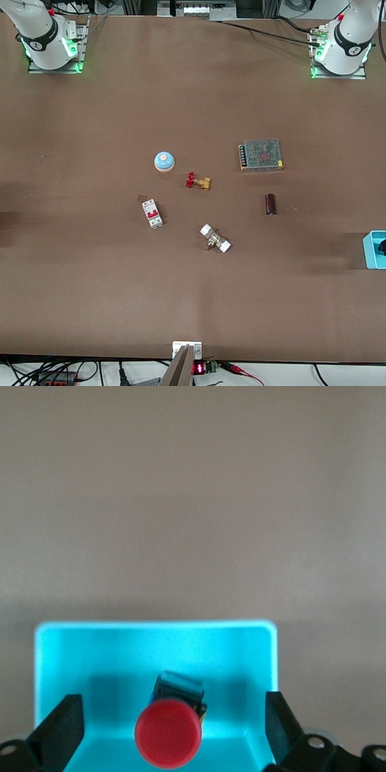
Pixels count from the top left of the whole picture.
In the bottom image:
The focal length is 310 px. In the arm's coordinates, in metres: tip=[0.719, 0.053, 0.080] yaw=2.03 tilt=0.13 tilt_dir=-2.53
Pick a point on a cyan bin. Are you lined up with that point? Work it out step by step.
Cyan bin: pixel (64, 651)
Where the gripper would land: (185, 663)
Gap right in the picture ≈ -0.079 m
Gap up in the picture ≈ 0.018 m
Picture right, in the arm's axes = (cos(yaw), sin(yaw)) = (cos(2.03), sin(2.03)) = (-0.443, 0.896)
Picture up, in the arm's axes = (-sin(yaw), cos(yaw)) = (-0.896, -0.443)
Move = gap right · picture right + gap up · picture up = -0.079 · (-0.443, 0.896) + 0.018 · (-0.896, -0.443) = (0.019, -0.079) m
New position = tip + move = (0.719, 0.053) + (0.019, -0.079) = (0.738, -0.026) m
Length of the move = √(0.019² + (-0.079)²) = 0.081 m
Lined up (within 0.02 m)? 0.081 ≥ 0.02, so no
